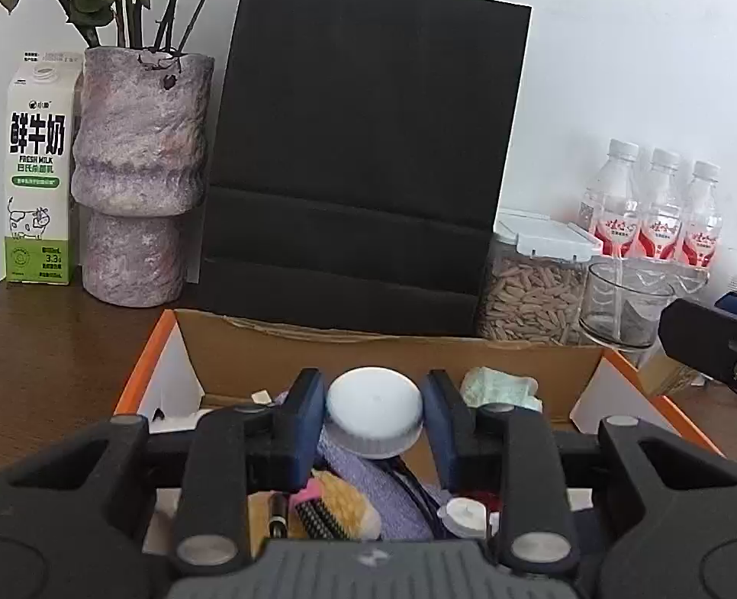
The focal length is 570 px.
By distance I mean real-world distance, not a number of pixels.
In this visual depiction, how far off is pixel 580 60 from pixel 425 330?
13.36 inches

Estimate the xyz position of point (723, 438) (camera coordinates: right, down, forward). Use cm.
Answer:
(32.5, 13.6, 44.3)

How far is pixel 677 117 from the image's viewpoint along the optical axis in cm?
57.9

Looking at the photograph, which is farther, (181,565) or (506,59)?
(506,59)

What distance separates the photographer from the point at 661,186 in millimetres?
574

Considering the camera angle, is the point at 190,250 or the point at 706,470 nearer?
the point at 706,470

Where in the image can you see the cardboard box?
[396,355]

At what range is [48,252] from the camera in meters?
0.52

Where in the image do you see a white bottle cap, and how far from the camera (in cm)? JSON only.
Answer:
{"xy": [374, 412], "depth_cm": 13.5}

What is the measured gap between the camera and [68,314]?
0.48 metres

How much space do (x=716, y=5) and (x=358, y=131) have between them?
48.0cm

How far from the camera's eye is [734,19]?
1.752ft

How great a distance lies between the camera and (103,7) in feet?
1.36

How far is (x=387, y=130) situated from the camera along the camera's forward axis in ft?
1.55

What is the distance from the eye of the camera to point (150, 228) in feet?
1.65

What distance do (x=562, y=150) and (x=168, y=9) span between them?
433 millimetres

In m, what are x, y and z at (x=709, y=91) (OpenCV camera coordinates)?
(0.416, -0.243, 0.568)

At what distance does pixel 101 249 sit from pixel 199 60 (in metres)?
0.20

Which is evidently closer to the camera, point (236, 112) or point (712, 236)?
point (236, 112)
